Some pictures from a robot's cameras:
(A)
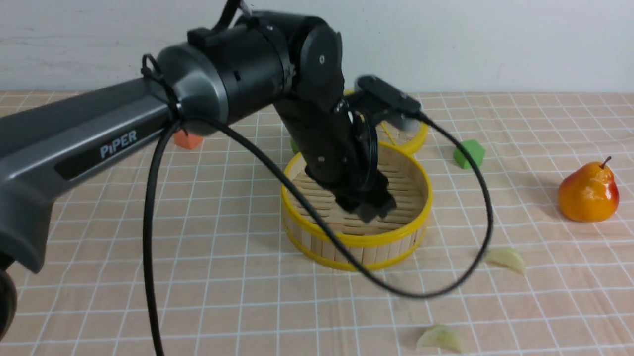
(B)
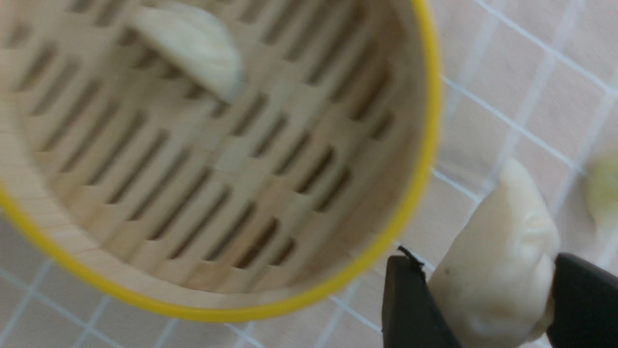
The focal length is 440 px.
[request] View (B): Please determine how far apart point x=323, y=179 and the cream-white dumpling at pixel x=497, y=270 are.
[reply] 12.5 cm
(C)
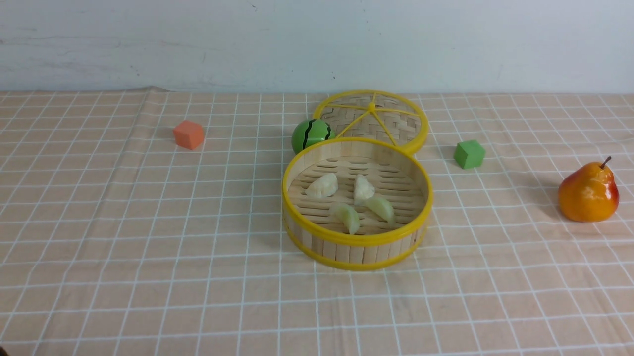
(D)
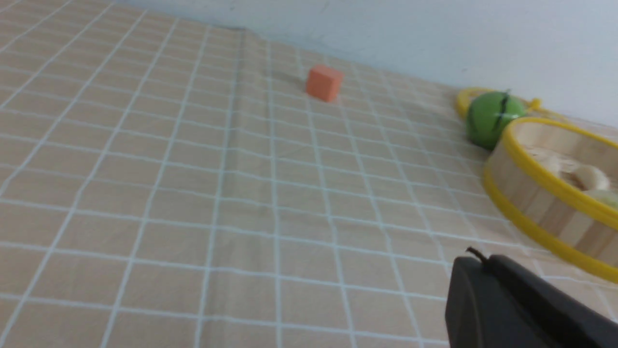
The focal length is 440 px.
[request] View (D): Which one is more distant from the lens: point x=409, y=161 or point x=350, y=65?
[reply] point x=350, y=65
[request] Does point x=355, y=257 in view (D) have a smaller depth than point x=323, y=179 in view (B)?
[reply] no
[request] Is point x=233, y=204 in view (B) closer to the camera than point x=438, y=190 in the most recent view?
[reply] yes
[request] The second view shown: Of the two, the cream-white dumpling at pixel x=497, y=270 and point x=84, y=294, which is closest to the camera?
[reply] the cream-white dumpling at pixel x=497, y=270
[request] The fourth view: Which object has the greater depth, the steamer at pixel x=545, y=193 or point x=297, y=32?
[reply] point x=297, y=32
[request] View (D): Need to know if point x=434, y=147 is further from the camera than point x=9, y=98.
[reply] yes
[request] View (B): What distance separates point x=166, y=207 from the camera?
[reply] 22.9 cm
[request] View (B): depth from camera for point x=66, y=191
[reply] 22.9 cm
